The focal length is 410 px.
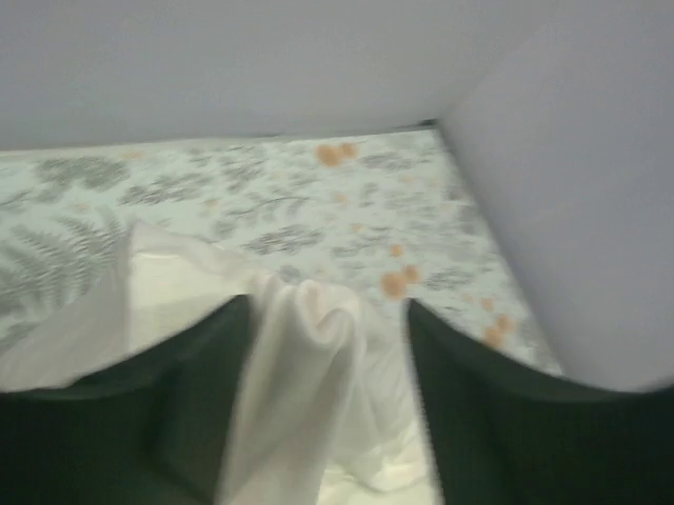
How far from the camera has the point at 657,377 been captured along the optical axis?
0.577m

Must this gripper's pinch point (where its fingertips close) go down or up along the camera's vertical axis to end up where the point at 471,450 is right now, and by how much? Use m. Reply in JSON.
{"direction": "down", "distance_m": 0.018}

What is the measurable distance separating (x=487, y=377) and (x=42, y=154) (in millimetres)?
463

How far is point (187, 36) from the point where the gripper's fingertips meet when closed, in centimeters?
31.8

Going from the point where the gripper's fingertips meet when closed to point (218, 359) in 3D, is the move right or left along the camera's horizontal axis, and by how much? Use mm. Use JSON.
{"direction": "left", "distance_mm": 26}

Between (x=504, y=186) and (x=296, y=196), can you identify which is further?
(x=504, y=186)

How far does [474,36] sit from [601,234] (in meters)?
0.334

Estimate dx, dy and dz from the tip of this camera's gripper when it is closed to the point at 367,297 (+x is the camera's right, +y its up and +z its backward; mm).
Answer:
(49, -33, -365)

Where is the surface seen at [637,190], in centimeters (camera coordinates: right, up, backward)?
(41.5, 8.8, -54.8)

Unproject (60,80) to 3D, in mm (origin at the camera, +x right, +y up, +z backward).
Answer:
(-228, 150, -347)

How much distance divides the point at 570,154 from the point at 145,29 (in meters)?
0.576

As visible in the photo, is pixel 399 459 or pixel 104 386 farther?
pixel 399 459

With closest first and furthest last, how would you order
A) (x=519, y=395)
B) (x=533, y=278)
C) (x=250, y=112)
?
(x=519, y=395), (x=250, y=112), (x=533, y=278)

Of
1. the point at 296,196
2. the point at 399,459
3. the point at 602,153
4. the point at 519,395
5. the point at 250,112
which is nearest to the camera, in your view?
the point at 519,395

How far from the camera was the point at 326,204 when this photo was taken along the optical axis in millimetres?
542

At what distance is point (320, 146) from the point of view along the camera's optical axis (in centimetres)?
57.6

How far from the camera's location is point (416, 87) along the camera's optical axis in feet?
1.911

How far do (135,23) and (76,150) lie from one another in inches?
6.20

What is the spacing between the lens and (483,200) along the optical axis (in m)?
0.719

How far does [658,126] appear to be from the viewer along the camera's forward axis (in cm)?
51.5

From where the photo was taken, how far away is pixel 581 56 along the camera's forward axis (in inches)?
22.21

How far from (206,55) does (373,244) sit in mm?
298

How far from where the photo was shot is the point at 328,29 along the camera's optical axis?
414 millimetres

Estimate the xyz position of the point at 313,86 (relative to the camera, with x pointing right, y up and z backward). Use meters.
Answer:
(-0.018, 0.202, -0.490)

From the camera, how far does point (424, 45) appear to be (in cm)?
49.8

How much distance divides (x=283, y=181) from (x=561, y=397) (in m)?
0.485

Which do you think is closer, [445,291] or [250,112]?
[250,112]
